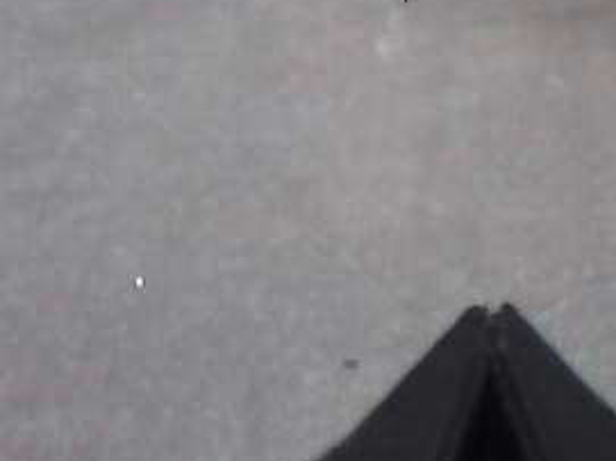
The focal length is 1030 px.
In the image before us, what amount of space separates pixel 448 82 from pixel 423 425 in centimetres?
32.6

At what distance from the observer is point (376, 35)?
452 mm

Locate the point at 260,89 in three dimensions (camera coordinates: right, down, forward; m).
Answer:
(-0.019, -0.057, 0.425)

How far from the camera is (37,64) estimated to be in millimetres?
467

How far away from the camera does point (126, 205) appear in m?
0.37

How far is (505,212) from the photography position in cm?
34.0

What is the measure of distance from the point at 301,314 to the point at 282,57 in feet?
0.53

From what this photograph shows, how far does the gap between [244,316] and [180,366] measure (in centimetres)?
2.4

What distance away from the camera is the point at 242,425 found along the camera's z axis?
28.5 cm

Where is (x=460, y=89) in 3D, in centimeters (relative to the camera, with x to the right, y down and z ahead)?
(6.0, -5.6, 40.6)

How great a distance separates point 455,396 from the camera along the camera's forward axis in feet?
0.34

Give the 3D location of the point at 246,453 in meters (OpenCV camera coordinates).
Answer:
(-0.015, 0.057, 0.278)

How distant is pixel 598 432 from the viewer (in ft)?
0.31

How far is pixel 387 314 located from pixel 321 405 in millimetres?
37

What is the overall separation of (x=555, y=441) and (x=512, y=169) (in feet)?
0.90

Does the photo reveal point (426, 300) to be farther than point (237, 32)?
No

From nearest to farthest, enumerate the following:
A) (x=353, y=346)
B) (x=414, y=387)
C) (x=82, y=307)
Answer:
(x=414, y=387) → (x=353, y=346) → (x=82, y=307)

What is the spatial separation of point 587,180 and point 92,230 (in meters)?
0.17

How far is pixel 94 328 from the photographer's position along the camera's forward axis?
32.5cm

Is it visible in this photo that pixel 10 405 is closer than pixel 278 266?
Yes

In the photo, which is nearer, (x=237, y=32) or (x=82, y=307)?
(x=82, y=307)

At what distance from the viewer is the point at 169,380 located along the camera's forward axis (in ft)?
0.99

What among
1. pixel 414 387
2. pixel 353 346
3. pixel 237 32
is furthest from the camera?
pixel 237 32
